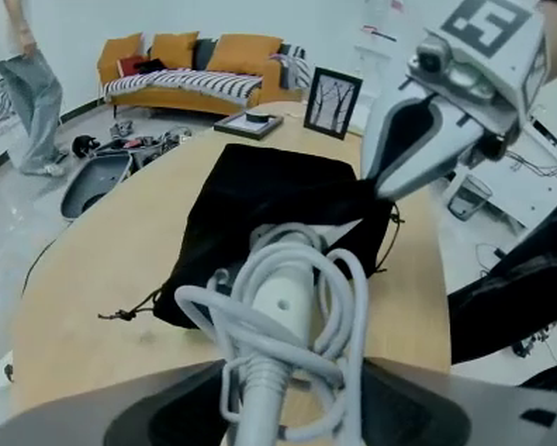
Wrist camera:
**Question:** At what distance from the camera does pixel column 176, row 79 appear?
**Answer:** 137.6 centimeters.

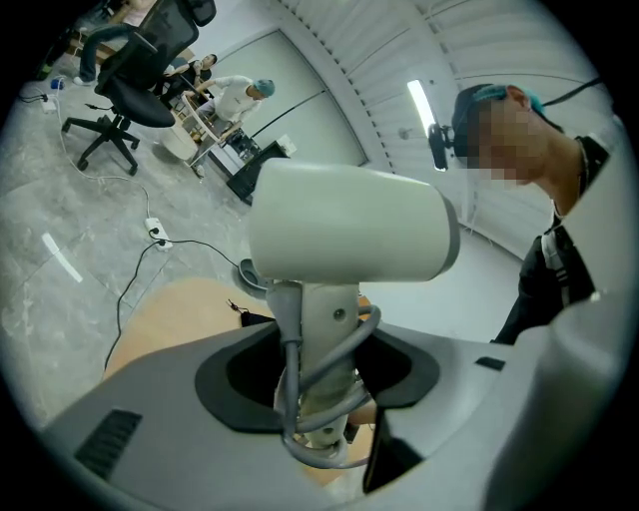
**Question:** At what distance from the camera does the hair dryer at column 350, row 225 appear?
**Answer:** 6.3 centimeters.

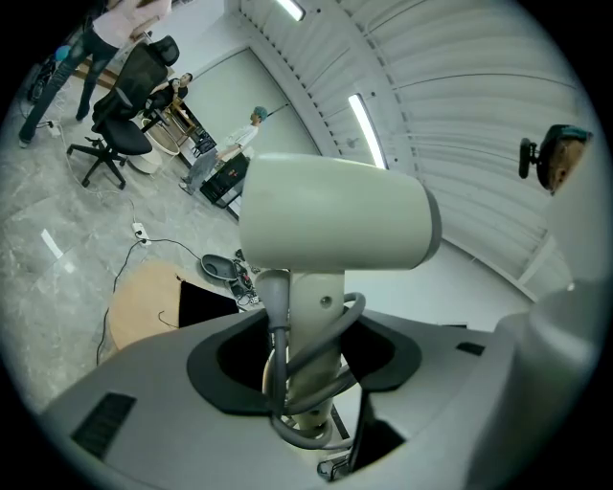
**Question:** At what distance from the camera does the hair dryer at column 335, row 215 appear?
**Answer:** 6.2 centimeters.

